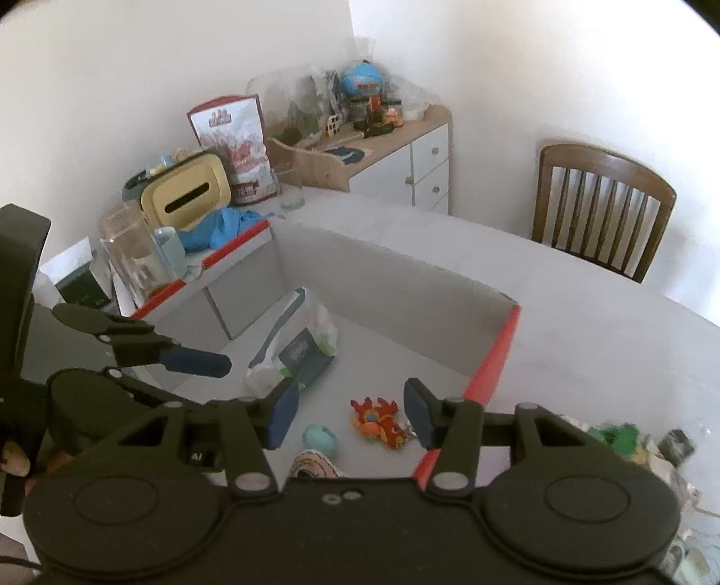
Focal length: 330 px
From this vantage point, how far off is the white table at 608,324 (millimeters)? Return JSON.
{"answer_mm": 310}

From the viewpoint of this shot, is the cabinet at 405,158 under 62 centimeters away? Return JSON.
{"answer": false}

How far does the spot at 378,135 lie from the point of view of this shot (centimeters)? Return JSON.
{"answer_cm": 81.1}

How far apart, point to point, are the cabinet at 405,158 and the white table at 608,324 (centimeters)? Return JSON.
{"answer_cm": 64.6}

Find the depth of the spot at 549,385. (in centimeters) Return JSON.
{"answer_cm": 27.4}

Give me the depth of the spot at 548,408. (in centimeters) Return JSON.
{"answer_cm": 25.9}

